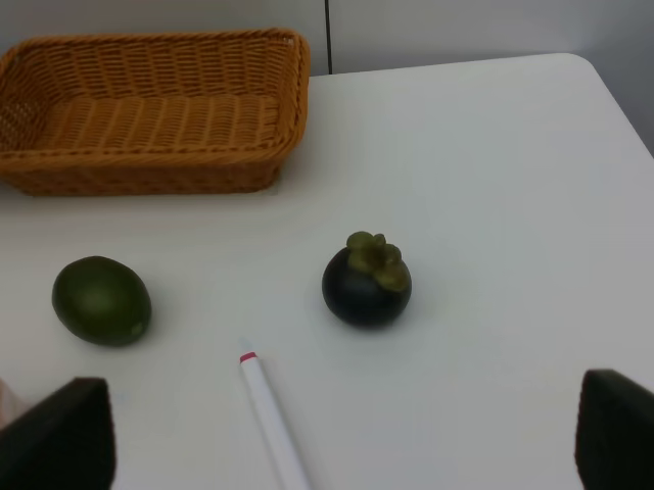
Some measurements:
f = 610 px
Which is closer to the camera if you compare pixel (560, 386) and pixel (485, 231)?

pixel (560, 386)

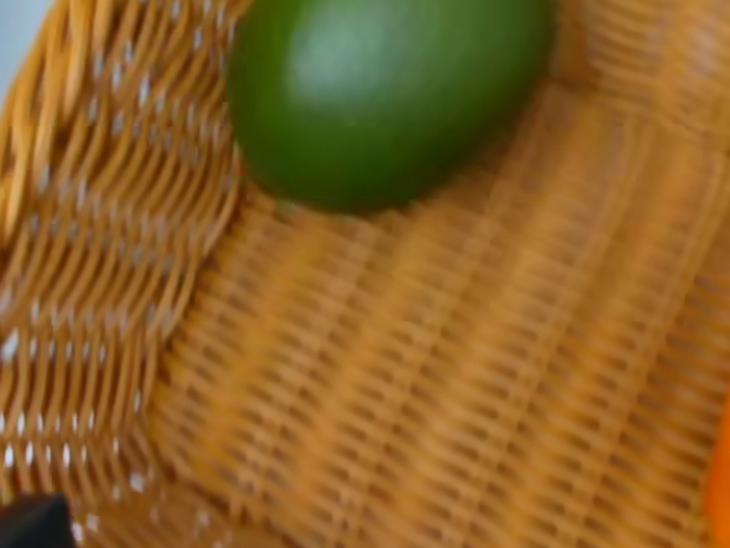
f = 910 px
Which is closer to the camera if you compare pixel (134, 133) and pixel (636, 175)?

pixel (134, 133)

